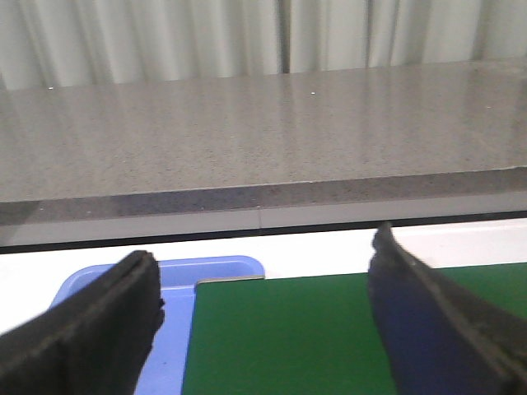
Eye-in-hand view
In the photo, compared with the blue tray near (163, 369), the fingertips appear higher.
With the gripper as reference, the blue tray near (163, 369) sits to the left.
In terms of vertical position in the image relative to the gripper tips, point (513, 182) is further up.
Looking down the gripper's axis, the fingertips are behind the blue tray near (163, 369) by 24.2 centimetres.
